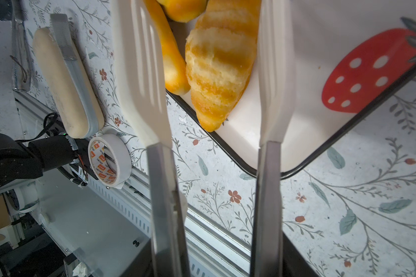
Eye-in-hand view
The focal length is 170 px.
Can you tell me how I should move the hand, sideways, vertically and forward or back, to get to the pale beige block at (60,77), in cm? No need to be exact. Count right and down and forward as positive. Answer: [-26, -4, 22]
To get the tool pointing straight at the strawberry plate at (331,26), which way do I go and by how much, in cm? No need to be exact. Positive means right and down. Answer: [9, -10]
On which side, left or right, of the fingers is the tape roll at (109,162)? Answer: left
